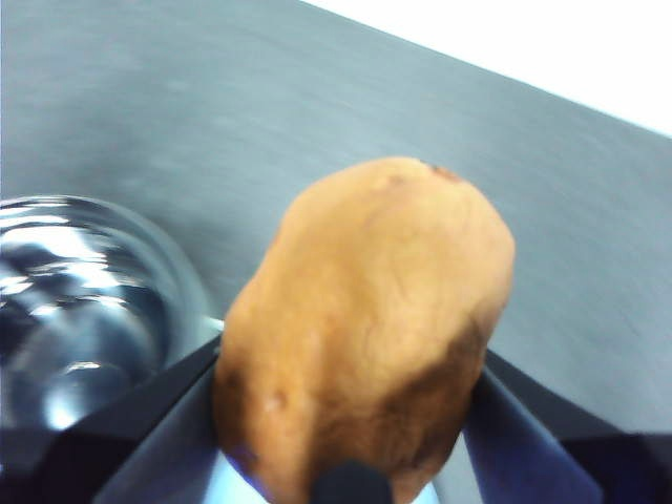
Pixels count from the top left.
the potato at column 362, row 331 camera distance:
0.079 m.
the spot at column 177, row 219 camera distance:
0.510 m.
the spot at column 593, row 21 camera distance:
0.529 m.
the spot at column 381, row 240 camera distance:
0.084 m.
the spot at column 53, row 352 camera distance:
0.426 m.
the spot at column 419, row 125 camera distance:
0.587 m.
